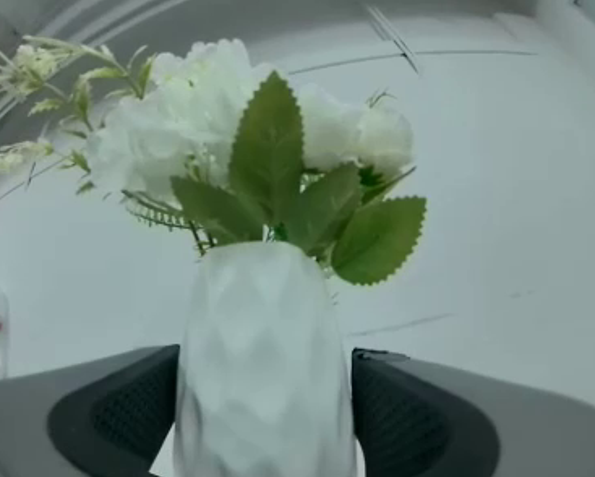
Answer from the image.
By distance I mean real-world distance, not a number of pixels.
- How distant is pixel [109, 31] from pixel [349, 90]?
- around 1.604m
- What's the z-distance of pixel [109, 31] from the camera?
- around 1.015m
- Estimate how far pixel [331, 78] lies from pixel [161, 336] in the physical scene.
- around 1.341m
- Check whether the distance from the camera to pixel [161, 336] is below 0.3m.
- no
